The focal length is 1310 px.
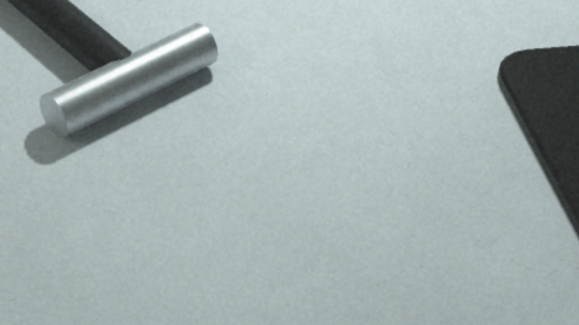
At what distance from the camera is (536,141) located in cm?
76.1

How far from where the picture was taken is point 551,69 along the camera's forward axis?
81.0 cm

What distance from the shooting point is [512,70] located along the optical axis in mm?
805

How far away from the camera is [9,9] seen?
818mm
